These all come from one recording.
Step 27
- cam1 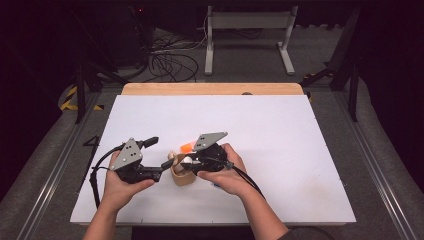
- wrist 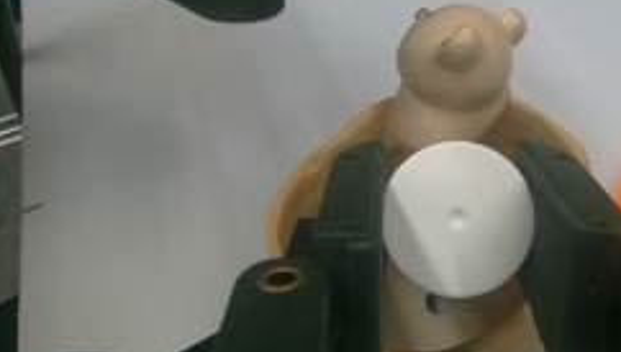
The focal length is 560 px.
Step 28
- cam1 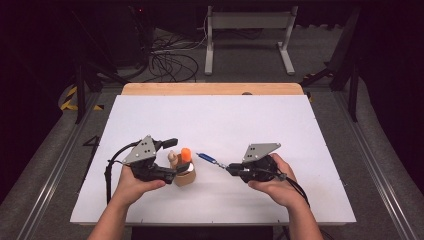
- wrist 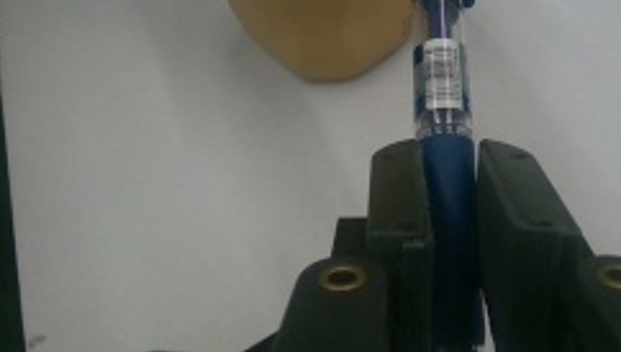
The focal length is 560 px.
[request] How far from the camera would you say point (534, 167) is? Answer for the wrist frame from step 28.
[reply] Approximately 0.087 meters.
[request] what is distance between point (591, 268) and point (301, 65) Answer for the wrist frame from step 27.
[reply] About 0.211 meters apart.
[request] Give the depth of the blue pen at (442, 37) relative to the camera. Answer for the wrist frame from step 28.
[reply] 0.091 meters or so.
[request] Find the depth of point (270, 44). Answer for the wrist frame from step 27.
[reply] About 0.277 meters from the camera.
